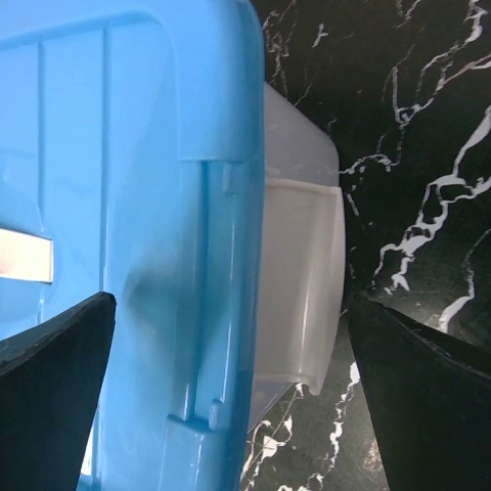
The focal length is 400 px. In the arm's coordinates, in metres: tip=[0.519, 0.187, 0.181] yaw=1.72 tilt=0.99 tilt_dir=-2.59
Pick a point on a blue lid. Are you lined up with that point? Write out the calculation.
Blue lid: pixel (93, 127)
Where the gripper would land, going straight down: (232, 302)
Error right in the image ≈ -0.052 m
Error up in the image ≈ 0.070 m
Image right, in the arm's axes = (cos(yaw), sin(yaw)) = (cos(1.72), sin(1.72)) = (-0.149, 0.989)
Image up, in the arm's axes = (-sin(yaw), cos(yaw)) = (-0.989, -0.149)
Move = error right × image right + error up × image up = -0.052 × (-0.149, 0.989) + 0.070 × (-0.989, -0.149) = (-0.061, -0.062) m
Goal = tip + move = (0.519, 0.187) + (-0.061, -0.062) = (0.458, 0.125) m
Distance to move = √((-0.061)² + (-0.062)²) = 0.087 m
Lined up (within 0.02 m)? 0.087 ≥ 0.02, so no
